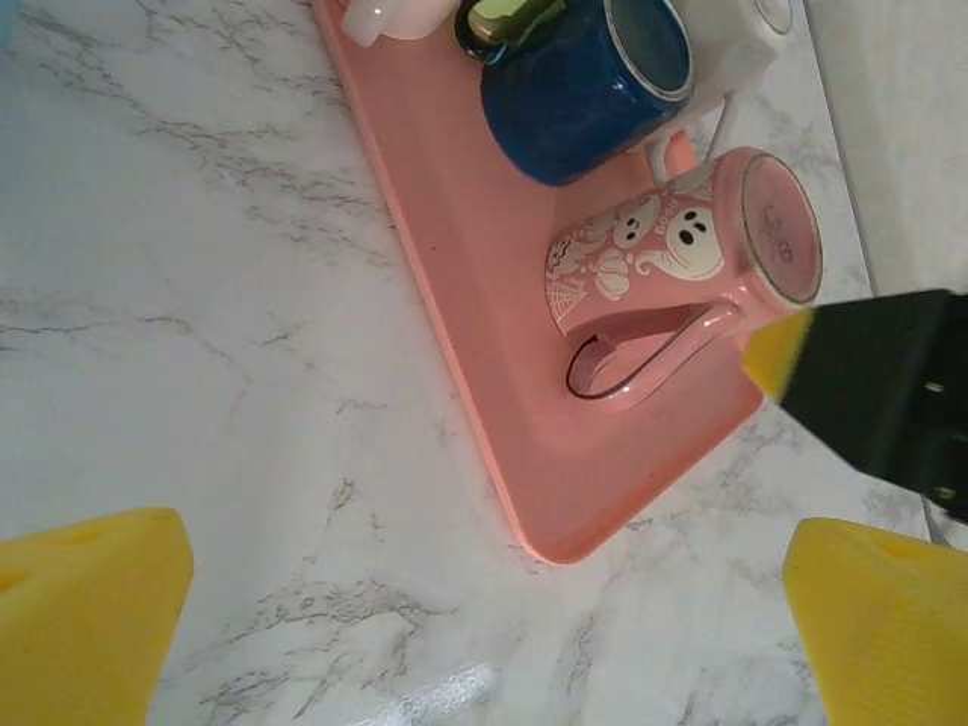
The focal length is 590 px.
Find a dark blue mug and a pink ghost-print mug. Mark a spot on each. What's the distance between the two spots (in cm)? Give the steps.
Dark blue mug: at (599, 74), depth ≈ 28.2 cm
Pink ghost-print mug: at (711, 256), depth ≈ 26.2 cm
Offset across the image ≈ 10.1 cm
Depth offset = 28.2 − 26.2 = 2.0 cm
Straight-line distance = √(offset across the image² + depth offset²) = √(10.1² + 2.0²) = 10.3 cm
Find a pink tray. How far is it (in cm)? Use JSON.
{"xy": [572, 468], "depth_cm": 32.8}
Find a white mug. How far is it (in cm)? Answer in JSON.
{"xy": [401, 26], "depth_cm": 29.7}
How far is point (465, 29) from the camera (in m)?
0.32
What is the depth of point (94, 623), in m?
0.07
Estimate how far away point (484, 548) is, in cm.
28.8
